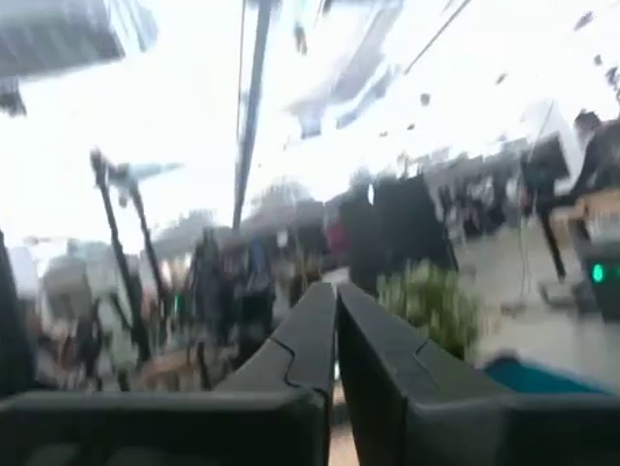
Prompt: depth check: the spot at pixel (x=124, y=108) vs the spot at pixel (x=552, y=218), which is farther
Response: spot at pixel (x=552, y=218)

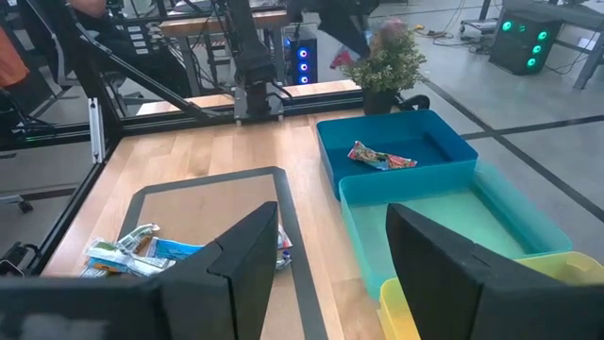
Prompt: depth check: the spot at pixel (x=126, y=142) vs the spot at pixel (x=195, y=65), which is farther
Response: spot at pixel (x=195, y=65)

